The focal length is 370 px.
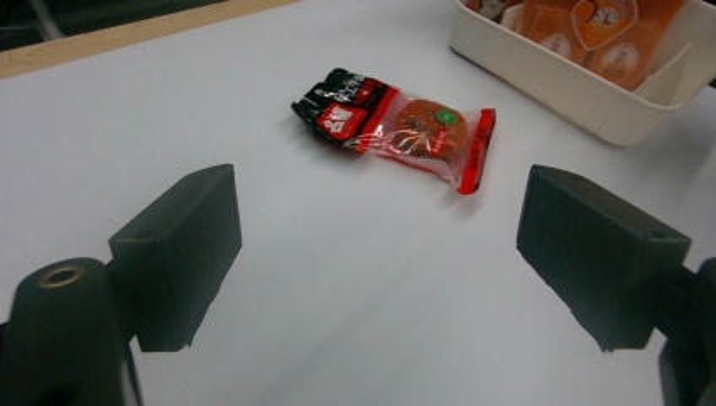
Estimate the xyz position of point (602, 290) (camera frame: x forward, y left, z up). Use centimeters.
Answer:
(7.5, -5.0, -1.8)

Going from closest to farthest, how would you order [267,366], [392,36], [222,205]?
[222,205] < [267,366] < [392,36]

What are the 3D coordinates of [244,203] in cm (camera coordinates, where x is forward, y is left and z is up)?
(24.4, 7.6, 0.0)

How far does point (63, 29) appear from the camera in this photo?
1442 millimetres

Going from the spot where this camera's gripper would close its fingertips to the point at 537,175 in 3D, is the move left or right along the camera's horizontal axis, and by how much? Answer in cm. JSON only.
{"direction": "right", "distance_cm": 4.0}

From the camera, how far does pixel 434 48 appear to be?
408 mm

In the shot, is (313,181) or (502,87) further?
(502,87)

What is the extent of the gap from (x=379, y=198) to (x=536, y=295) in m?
0.120

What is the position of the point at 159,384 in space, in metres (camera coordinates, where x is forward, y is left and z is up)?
(0.172, 0.094, -0.086)

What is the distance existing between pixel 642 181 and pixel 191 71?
40.6cm

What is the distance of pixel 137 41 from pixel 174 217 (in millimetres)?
371

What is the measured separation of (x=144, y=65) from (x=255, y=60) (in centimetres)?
9.6

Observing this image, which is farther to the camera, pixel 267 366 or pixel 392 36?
pixel 392 36

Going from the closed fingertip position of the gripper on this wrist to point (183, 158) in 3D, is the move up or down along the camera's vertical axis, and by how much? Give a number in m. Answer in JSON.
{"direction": "up", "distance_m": 0.028}

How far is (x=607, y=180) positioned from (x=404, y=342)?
23.5 cm

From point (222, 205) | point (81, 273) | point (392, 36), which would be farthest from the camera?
point (392, 36)

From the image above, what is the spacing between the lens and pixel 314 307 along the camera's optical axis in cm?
20.7

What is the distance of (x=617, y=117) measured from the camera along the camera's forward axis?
312 millimetres

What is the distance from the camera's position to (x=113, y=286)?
0.065m

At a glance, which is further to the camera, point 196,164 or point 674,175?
point 674,175

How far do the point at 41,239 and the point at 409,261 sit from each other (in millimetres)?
217

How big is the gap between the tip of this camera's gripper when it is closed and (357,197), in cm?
15.4

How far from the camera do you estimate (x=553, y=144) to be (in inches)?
12.93

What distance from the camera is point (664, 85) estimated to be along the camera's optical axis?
0.353 m

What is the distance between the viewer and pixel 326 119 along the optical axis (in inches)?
11.43

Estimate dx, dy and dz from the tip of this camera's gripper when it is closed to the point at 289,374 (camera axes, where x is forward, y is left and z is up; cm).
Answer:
(7.6, 3.9, -9.0)

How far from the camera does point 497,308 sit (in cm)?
22.2
